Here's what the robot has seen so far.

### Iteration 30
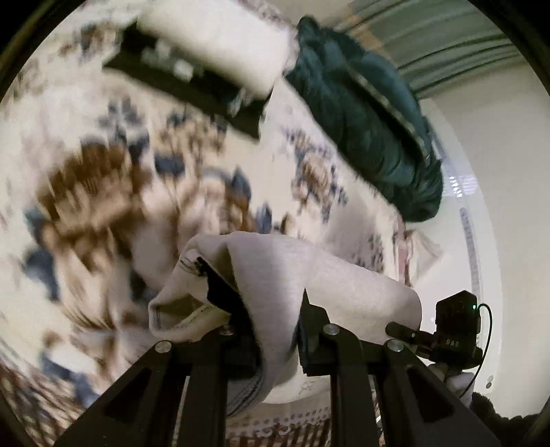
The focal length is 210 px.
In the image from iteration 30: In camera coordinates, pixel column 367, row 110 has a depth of 19.9 inches.
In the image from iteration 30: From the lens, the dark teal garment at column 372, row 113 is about 20.0 inches away.

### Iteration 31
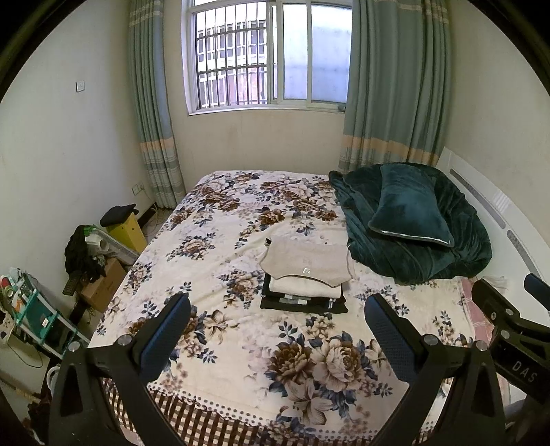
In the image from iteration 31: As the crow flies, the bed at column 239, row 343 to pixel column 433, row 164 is 76.5 inches.
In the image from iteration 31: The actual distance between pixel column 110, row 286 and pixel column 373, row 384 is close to 69.6 inches.
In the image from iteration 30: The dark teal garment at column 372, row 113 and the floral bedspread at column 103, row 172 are 26.0 inches apart.
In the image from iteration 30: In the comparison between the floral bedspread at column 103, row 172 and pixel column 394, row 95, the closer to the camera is the floral bedspread at column 103, row 172.
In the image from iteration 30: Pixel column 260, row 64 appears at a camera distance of 11.4 inches.
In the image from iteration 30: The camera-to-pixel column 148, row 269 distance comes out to 8.8 inches.
